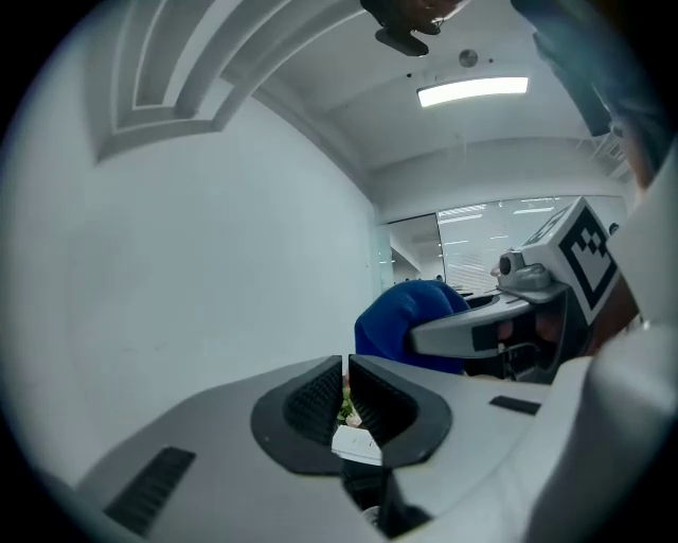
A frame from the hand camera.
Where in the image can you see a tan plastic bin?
This photo doesn't show any tan plastic bin.

